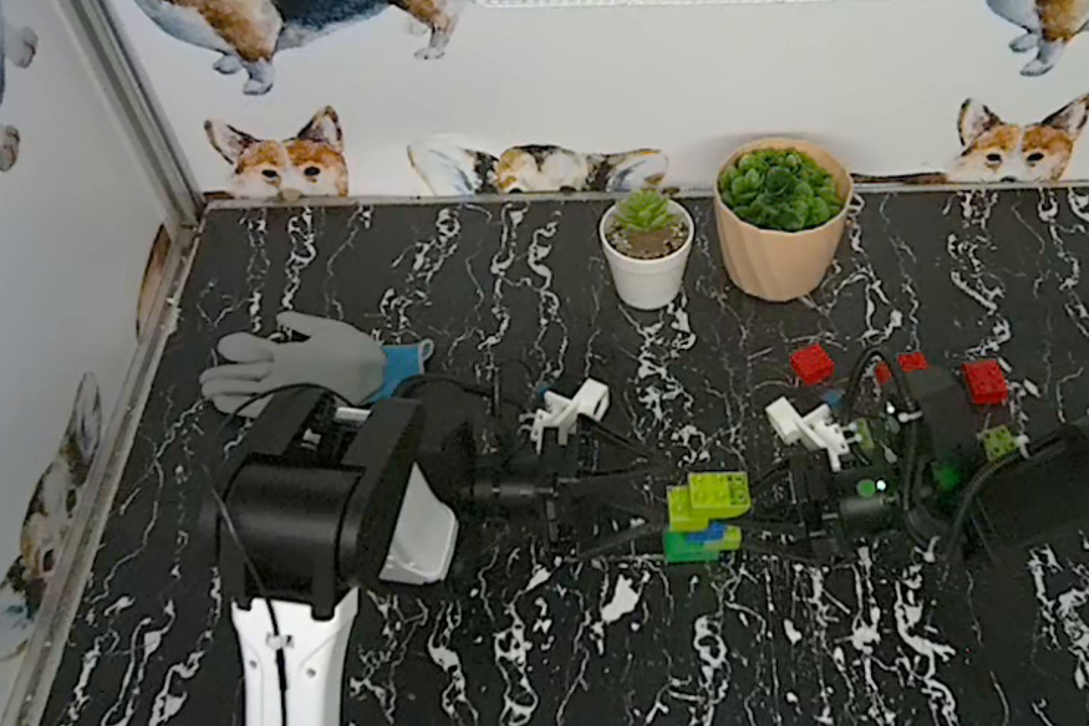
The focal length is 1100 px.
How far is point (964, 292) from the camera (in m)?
1.159
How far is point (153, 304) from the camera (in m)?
1.215
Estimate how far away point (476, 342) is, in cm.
111.5
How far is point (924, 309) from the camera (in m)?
1.146
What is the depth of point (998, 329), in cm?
112.6
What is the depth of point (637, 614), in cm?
92.9
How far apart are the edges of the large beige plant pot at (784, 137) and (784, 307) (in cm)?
17.3
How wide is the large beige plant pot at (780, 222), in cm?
13.1
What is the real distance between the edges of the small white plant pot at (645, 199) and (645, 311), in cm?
12.4
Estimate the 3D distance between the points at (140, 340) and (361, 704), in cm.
51.8
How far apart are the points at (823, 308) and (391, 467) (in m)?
0.619
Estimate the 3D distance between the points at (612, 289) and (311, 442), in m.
0.498
